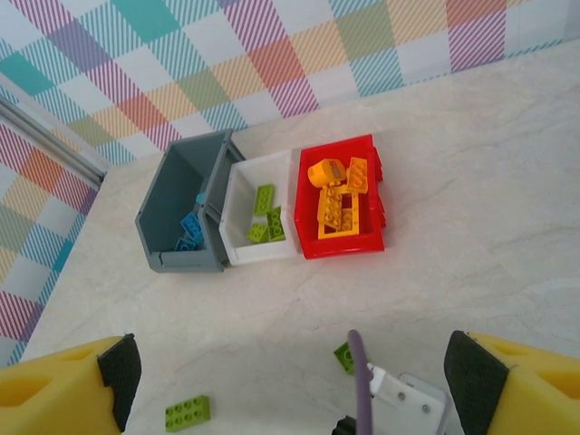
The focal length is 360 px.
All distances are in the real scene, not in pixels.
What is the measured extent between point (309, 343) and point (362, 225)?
0.19 metres

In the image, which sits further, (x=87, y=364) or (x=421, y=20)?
(x=421, y=20)

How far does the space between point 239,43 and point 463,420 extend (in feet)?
2.30

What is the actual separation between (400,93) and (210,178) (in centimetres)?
39.7

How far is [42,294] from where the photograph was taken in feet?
2.81

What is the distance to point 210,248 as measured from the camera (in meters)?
0.58

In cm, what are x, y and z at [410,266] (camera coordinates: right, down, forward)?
(17.5, 6.7, 49.7)

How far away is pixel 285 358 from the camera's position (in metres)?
0.50

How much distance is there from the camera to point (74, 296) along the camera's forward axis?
0.77 meters

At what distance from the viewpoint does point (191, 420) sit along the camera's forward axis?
49.5 centimetres

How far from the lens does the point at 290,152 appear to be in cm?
60.8

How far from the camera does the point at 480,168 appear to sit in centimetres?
53.2

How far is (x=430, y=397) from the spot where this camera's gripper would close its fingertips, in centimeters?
23.6

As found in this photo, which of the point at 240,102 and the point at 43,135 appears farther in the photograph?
the point at 43,135

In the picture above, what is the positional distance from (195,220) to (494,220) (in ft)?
1.68

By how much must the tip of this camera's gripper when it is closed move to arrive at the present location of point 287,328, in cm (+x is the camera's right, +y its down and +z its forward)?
(0.1, 12.7, 43.3)

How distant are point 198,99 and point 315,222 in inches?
16.49

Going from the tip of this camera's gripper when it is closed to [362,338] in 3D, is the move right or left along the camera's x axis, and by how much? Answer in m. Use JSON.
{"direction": "right", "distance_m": 0.100}

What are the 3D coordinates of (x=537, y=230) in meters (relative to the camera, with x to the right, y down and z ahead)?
(0.323, 0.015, 0.452)

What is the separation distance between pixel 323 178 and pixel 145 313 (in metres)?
0.41

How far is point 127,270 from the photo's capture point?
0.74 meters

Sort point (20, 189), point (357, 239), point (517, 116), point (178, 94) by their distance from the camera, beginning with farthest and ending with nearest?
point (20, 189), point (178, 94), point (517, 116), point (357, 239)

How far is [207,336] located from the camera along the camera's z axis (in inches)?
22.70

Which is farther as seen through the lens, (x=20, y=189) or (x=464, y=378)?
(x=20, y=189)

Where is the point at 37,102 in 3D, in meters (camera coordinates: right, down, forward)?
(-0.584, -0.273, 0.830)

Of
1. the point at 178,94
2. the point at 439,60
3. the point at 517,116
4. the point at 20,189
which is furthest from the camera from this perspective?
the point at 20,189

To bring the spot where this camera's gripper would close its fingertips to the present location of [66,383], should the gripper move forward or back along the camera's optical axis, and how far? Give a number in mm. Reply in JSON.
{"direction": "back", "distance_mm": 27}
